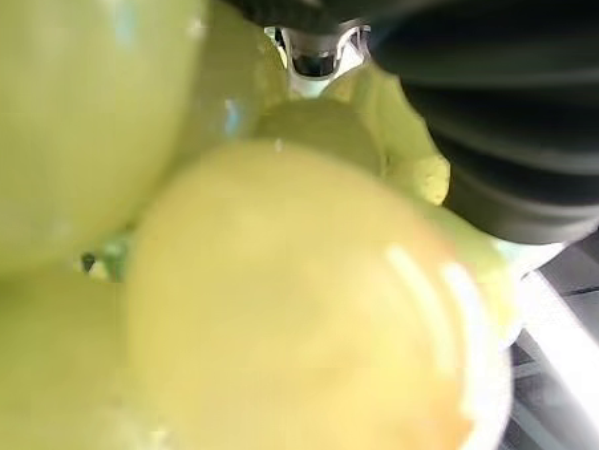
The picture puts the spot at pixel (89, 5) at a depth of two inches.
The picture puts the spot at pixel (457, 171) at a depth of three inches.
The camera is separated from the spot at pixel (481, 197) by three inches.
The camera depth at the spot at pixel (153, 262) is three inches.
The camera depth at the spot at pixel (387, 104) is four inches.
